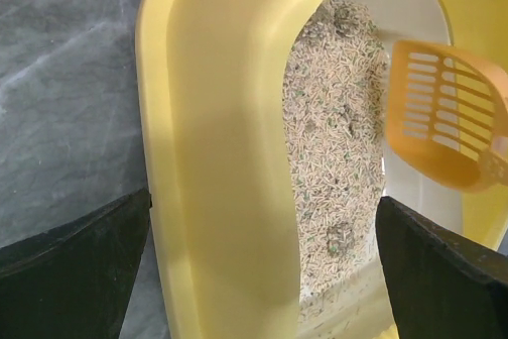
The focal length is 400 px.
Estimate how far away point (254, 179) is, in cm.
15.5
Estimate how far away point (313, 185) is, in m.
0.34
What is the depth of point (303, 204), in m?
0.34
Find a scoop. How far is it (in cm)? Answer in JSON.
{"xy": [459, 127], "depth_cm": 28.4}
